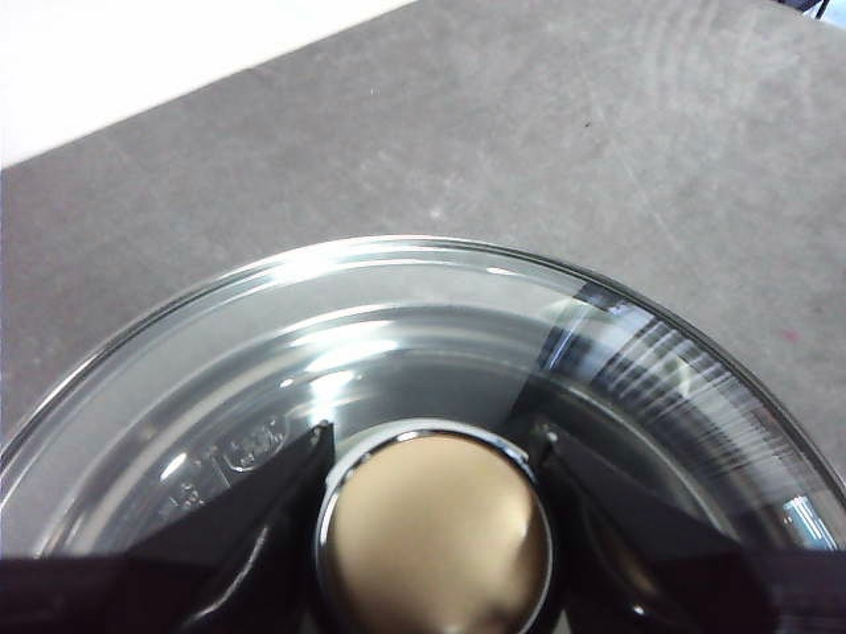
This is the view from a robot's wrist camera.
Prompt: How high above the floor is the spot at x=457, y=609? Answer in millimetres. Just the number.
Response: 231

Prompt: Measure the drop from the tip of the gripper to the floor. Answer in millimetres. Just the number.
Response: 209

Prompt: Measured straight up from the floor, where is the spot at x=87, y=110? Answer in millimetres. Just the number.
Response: 18

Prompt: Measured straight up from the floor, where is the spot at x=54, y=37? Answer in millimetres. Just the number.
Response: 86

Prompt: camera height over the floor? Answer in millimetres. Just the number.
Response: 330

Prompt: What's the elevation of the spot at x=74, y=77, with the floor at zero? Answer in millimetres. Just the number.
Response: 49

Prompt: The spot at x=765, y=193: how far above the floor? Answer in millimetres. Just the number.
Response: 0

